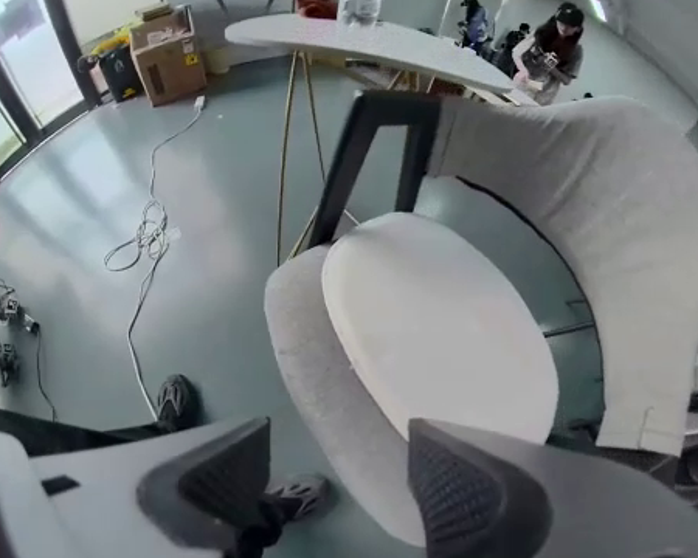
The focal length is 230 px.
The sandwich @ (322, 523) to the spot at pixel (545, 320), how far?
There isn't a sandwich in this view.
What depth would a depth sensor at the camera report for the spot at pixel (261, 236)?
86.0 cm
Find a dark shoe. Give the pixel, then the depth in cm.
(176, 402), 49.4 cm
